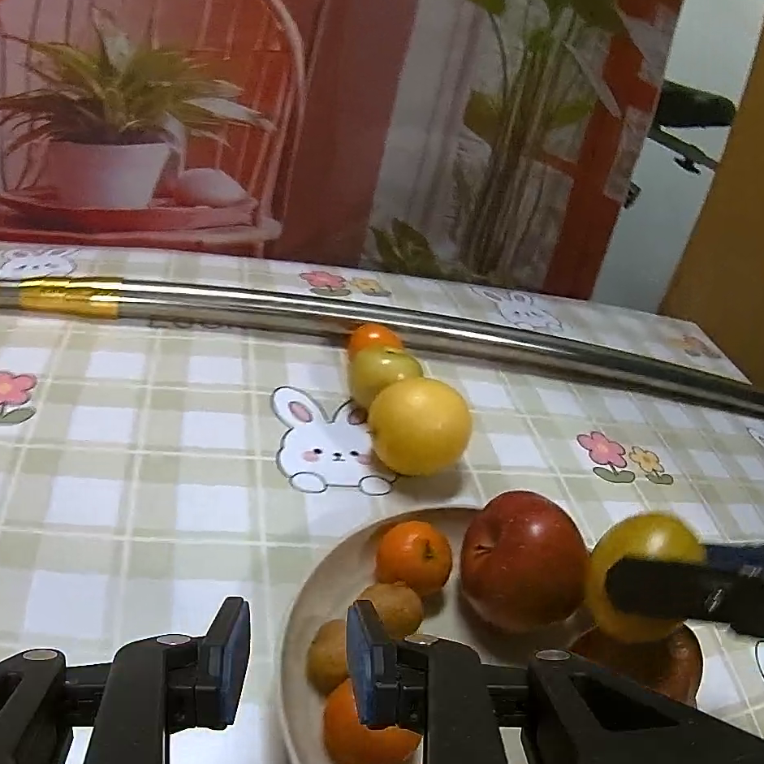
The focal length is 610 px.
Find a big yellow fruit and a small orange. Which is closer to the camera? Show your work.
Big yellow fruit: pixel (420, 423), depth ≈ 31.7 cm
Small orange: pixel (416, 555), depth ≈ 25.8 cm
Comparison: 25.8 < 31.7
Closer to the camera: small orange
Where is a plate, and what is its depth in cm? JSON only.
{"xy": [344, 573], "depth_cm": 26.3}
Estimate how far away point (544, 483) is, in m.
0.365
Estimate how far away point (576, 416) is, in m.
0.432
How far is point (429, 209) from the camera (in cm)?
73.9
